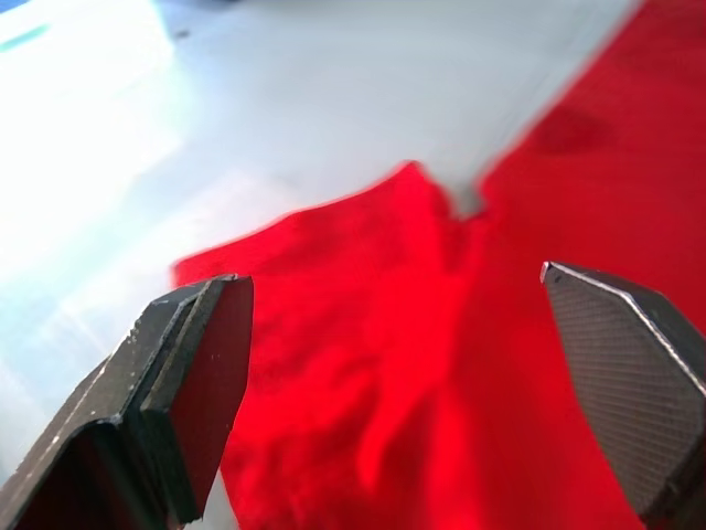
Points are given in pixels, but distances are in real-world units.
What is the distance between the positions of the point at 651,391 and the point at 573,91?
0.672 feet

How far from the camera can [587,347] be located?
8.3 centimetres

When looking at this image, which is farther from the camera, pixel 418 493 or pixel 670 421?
pixel 418 493

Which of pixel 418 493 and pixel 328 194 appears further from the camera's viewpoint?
pixel 328 194

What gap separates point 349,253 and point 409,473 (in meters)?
0.09

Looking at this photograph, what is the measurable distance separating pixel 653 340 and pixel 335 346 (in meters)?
0.10

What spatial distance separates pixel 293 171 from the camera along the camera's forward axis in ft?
0.68

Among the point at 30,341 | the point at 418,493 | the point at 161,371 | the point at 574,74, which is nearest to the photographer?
the point at 161,371

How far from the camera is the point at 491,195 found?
181mm

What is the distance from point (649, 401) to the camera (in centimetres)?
6.5

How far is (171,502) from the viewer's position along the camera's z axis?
61 mm

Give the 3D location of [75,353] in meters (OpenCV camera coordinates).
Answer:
(-0.101, 0.033, 0.156)

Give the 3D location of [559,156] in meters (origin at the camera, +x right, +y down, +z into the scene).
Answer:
(0.092, -0.048, 0.193)

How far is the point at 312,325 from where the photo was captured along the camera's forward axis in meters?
0.15

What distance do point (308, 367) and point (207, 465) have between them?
0.244ft

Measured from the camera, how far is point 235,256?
17.6cm

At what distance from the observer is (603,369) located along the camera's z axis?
0.08 m

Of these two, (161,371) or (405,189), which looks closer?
(161,371)

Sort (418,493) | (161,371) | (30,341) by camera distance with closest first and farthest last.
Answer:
1. (161,371)
2. (418,493)
3. (30,341)

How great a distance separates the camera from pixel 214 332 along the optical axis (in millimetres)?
71

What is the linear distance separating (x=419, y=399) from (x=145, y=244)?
13.5 cm

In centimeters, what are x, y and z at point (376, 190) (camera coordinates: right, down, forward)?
(1.0, -3.2, 19.0)
